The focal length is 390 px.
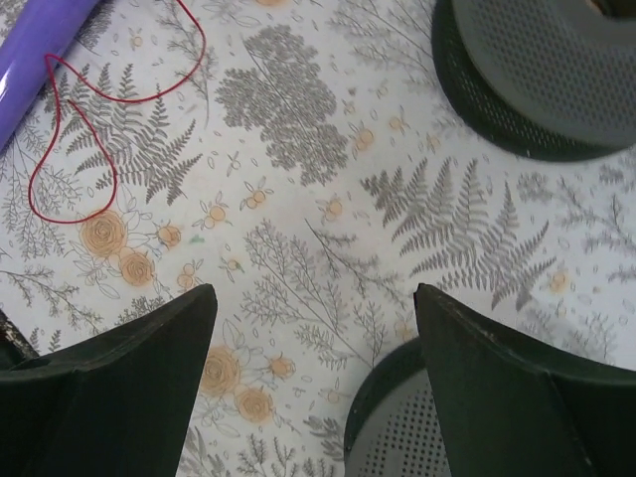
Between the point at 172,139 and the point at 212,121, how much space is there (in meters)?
0.036

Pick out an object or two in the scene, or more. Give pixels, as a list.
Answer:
- wire (129,99)

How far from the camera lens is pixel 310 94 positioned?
30.6 cm

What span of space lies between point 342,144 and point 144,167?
16.2 cm

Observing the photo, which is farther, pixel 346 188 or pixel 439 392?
pixel 346 188

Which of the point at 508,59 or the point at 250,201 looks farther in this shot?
the point at 250,201

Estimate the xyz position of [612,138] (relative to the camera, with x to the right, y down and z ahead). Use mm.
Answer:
(173, -61, 227)

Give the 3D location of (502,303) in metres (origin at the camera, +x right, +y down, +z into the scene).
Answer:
(0.141, 0.046, 0.297)

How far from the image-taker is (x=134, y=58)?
31.7cm

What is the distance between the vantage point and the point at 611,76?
22.6 centimetres

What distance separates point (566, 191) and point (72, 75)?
1.333 ft

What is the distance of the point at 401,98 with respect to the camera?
0.985 ft

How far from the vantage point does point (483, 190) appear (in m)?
0.297

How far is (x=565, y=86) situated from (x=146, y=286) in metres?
0.328

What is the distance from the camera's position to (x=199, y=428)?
318 millimetres

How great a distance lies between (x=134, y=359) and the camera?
0.084m

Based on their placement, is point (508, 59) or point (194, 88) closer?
point (508, 59)

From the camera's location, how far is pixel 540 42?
22.8 cm
